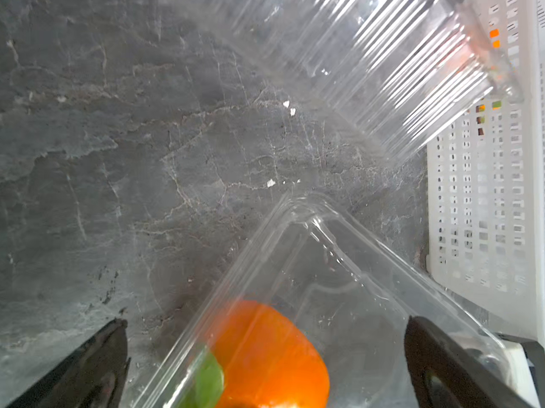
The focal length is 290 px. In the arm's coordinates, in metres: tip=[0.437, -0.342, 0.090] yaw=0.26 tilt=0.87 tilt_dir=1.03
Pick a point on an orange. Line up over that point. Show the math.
Orange: pixel (277, 379)
Spot straight below the gripper: (181, 292)
Offset right in the image ≈ 0.023 m
Offset up in the image ≈ -0.028 m
Image right, in the arm's axes = (cos(yaw), sin(yaw)) = (cos(0.26), sin(0.26)) = (0.966, 0.257)
Image up, in the arm's axes = (-sin(yaw), cos(yaw)) = (-0.257, 0.966)
Move = offset right × image right + offset up × image up = 0.023 × (0.966, 0.257) + (-0.028) × (-0.257, 0.966) = (0.029, -0.021) m
Goal = tip + move = (0.437, -0.342) + (0.029, -0.021) = (0.466, -0.363) m
Length of the move = √(0.029² + (-0.021)²) = 0.036 m
Lined up already (within 0.02 m)? 0.036 ≥ 0.02, so no
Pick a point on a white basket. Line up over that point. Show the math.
White basket: pixel (501, 156)
Spot straight below the gripper: (181, 292)
Offset right in the image ≈ 0.263 m
Offset up in the image ≈ 0.084 m
Image right, in the arm's axes = (cos(yaw), sin(yaw)) = (cos(0.26), sin(0.26)) = (0.966, 0.257)
Image up, in the arm's axes = (-sin(yaw), cos(yaw)) = (-0.257, 0.966)
Move = offset right × image right + offset up × image up = 0.263 × (0.966, 0.257) + 0.084 × (-0.257, 0.966) = (0.232, 0.149) m
Goal = tip + move = (0.437, -0.342) + (0.232, 0.149) = (0.669, -0.193) m
Length of the move = √(0.232² + 0.149²) = 0.276 m
Lined up already (within 0.02 m)? 0.276 ≥ 0.02, so no
